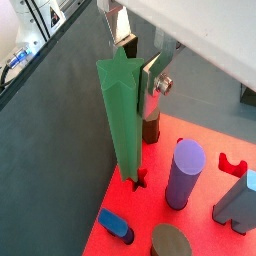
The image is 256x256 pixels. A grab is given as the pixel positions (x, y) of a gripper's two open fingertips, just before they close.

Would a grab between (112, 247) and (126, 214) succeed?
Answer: Yes

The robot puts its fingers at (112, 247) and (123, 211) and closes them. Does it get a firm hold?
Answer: Yes

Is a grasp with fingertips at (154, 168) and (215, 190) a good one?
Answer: Yes

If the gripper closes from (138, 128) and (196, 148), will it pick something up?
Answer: No

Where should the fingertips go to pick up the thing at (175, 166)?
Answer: [[163, 159], [207, 186]]

